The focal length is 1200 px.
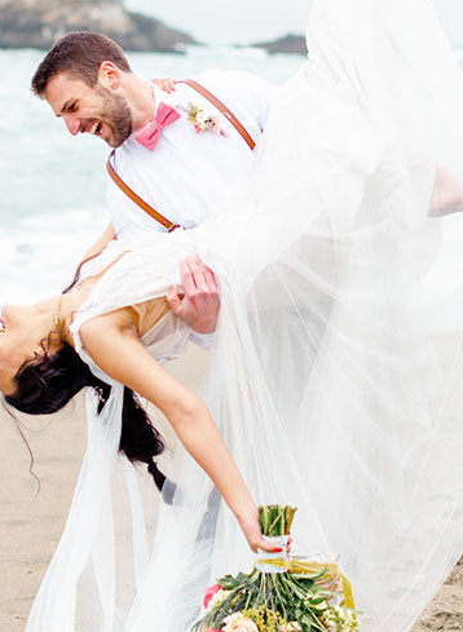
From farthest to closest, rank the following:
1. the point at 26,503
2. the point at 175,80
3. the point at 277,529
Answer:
1. the point at 26,503
2. the point at 175,80
3. the point at 277,529

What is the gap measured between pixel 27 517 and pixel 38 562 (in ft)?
1.72

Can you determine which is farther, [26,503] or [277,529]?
[26,503]

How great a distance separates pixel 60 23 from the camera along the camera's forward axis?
3606cm

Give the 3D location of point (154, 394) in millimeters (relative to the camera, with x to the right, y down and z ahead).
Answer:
(-198, 202, 3091)

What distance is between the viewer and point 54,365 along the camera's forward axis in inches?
134

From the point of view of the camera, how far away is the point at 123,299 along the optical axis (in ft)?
10.4

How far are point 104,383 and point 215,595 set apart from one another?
77cm

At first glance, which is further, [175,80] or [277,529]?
[175,80]

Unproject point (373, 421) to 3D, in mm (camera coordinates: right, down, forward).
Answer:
(397, 297, 3381)

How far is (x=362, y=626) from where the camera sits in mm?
3460

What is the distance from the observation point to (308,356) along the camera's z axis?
3.40 m

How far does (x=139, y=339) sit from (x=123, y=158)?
629 mm

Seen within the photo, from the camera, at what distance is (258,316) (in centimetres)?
332

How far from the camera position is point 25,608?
442 centimetres

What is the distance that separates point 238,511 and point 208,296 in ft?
1.85

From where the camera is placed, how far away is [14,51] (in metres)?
35.0

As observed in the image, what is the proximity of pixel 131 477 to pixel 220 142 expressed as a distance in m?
1.05

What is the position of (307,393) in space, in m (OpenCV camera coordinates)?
(0.21, 0.22, 3.38)

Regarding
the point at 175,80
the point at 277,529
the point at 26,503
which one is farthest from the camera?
the point at 26,503

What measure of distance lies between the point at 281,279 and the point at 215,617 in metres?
0.89

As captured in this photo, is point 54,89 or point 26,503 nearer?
point 54,89

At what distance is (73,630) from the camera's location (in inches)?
140
